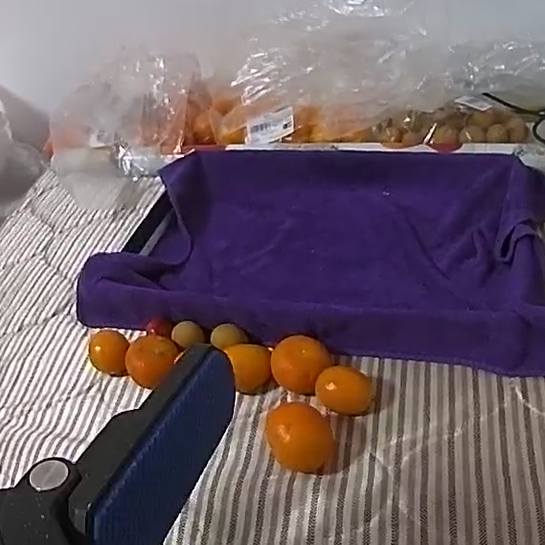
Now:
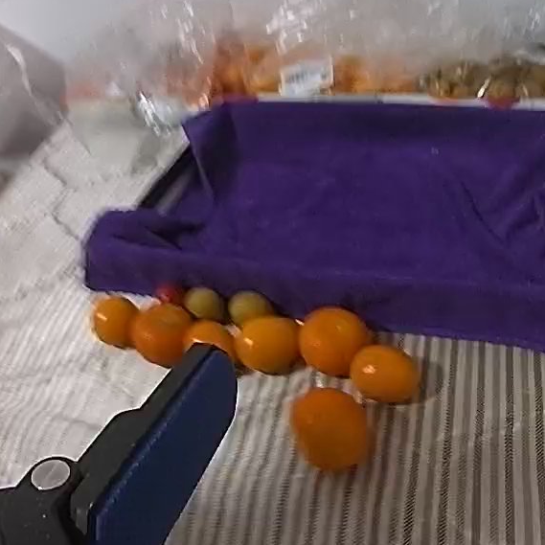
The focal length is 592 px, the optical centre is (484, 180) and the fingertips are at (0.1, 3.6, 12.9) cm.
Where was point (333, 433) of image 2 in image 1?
[303, 439]
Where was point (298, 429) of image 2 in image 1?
[272, 437]
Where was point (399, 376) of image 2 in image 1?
[357, 392]
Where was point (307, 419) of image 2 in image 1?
[280, 428]
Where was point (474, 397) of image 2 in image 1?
[421, 407]
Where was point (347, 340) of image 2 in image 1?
[311, 362]
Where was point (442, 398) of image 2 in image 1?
[394, 409]
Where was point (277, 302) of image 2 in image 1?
[250, 331]
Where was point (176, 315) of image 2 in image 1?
[163, 345]
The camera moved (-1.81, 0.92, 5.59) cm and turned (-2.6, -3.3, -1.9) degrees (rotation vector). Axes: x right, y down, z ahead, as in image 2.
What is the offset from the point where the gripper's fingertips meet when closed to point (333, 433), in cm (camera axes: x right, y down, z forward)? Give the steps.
Match in image 1: (303, 439)
Lens distortion: too large to triangulate
Estimated depth: about 25.3 cm
Right of the camera: about -7.1 cm
Down from the camera: about 11.9 cm
From the fingertips = (right, down, depth) - fingertips = (-7.1, 11.9, 25.3) - (0.1, 3.6, 12.9) = (-7.2, 8.3, 12.4) cm
Between the fingers? no
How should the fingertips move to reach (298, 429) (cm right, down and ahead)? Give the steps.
Match in image 1: (272, 437)
Lens distortion: too large to triangulate
Estimated depth: about 25.6 cm
Right of the camera: about -8.9 cm
Down from the camera: about 12.0 cm
From the fingertips = (right, down, depth) - fingertips = (-8.9, 12.0, 25.6) - (0.1, 3.6, 12.9) = (-9.0, 8.4, 12.7) cm
Between the fingers? no
